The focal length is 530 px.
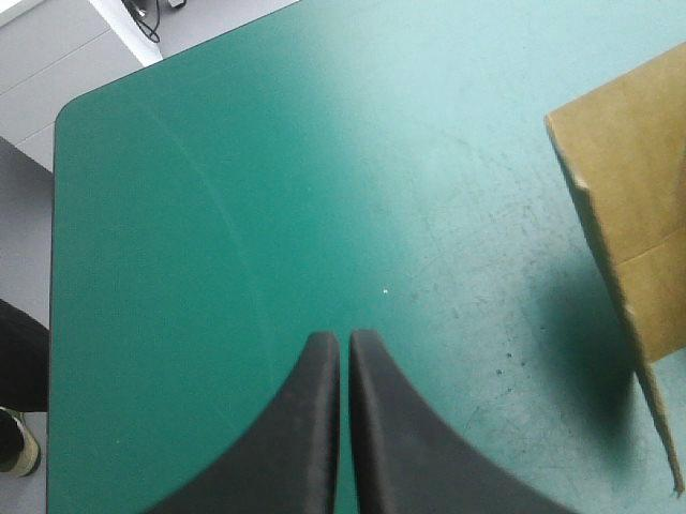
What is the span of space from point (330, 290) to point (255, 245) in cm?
8.3

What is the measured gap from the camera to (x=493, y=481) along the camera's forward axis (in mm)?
64

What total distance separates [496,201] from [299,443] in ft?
1.200

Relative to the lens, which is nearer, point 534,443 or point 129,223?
point 534,443

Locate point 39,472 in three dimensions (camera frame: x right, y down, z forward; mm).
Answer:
(-764, 620, 1365)

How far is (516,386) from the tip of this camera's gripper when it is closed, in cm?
27.2

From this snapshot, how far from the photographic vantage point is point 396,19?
520 millimetres

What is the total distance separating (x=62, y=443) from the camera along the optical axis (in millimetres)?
434

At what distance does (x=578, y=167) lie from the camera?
235 mm

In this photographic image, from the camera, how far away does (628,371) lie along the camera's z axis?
341 millimetres

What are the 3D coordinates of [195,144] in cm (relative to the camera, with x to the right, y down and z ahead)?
(-14.2, -8.6, 52.8)

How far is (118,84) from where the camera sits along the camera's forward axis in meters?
0.600

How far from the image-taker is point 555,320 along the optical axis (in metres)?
0.365

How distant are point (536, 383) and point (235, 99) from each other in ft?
1.250

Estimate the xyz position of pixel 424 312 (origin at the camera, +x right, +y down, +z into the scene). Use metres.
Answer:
(0.064, 0.061, 0.392)

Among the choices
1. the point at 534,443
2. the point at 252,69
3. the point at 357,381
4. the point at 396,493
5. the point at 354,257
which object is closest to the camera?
the point at 396,493

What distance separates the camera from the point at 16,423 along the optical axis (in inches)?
52.35

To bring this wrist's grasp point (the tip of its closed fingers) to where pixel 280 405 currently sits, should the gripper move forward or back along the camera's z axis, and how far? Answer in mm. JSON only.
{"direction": "back", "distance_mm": 35}

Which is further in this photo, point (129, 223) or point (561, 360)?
point (129, 223)

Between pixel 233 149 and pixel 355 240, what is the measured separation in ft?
0.539

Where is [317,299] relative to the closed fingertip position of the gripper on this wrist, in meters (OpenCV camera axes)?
(-0.018, 0.023, 0.301)

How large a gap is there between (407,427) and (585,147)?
0.641 feet

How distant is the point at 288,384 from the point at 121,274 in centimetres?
43.9

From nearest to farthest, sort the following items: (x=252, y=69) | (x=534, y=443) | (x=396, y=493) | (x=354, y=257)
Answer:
(x=396, y=493) → (x=534, y=443) → (x=354, y=257) → (x=252, y=69)

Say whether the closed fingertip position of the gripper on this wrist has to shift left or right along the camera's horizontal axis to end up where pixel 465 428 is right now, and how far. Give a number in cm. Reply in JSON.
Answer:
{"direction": "right", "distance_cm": 8.2}

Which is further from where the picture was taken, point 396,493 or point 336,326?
point 336,326

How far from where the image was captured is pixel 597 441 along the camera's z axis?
32.9 centimetres
